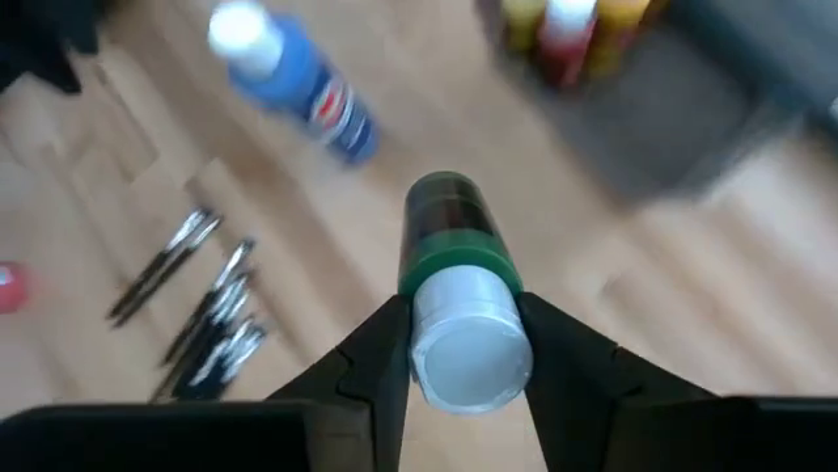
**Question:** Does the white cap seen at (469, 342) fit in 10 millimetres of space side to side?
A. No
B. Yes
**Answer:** A. No

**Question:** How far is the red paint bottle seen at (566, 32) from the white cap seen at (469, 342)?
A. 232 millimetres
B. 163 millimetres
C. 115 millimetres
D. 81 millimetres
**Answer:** A. 232 millimetres

